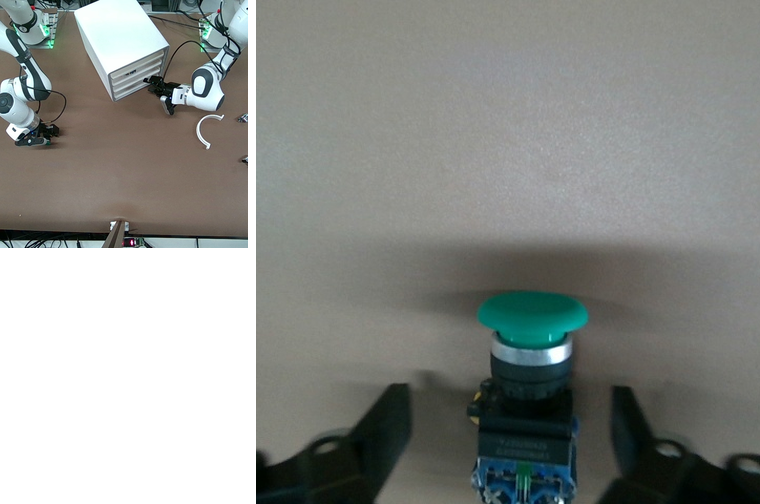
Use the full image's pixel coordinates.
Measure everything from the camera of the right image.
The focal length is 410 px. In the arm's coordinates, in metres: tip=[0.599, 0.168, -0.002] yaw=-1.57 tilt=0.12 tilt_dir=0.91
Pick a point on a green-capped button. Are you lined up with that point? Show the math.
Green-capped button: at (530, 315)
Going straight down, the gripper lands at: (514, 401)
Gap right in the picture ≈ 0.010 m
Gap up in the picture ≈ 0.040 m
Picture right, in the arm's axes = (cos(yaw), sin(yaw)) = (cos(-1.57), sin(-1.57)) = (0.001, -1.000)
Picture up, in the arm's axes = (-sin(yaw), cos(yaw)) = (1.000, 0.001)
Move = gap right · picture right + gap up · picture up = 0.010 · (0.001, -1.000) + 0.040 · (1.000, 0.001) = (0.040, -0.010) m
Goal = tip + move = (0.599, 0.168) + (0.040, -0.010) = (0.639, 0.158) m
Length of the move = √(0.040² + (-0.010)²) = 0.041 m
Lined up (within 0.02 m)? 0.041 ≥ 0.02, so no
